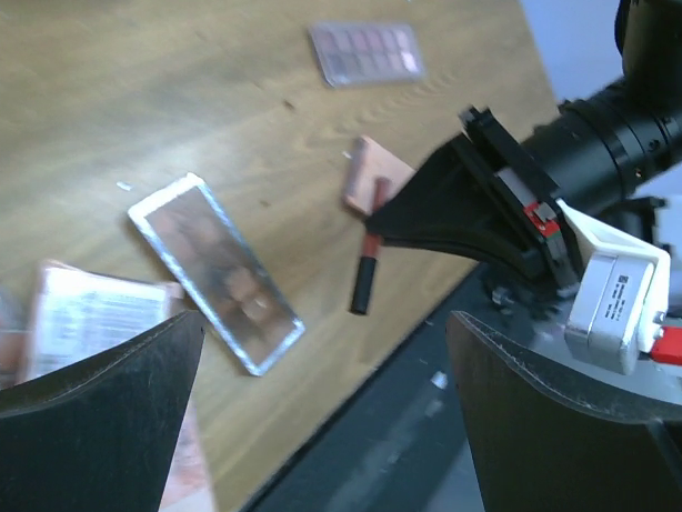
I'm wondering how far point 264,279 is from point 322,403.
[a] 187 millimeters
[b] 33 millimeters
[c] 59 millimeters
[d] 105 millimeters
[d]
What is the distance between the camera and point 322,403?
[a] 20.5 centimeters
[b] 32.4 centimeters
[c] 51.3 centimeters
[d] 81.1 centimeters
[b]
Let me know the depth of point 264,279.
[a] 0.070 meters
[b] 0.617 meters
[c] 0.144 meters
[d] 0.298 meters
[d]
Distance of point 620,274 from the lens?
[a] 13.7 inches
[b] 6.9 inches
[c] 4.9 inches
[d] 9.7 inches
[b]
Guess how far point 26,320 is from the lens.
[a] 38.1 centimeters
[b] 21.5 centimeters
[b]
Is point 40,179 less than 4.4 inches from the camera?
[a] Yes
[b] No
[b]
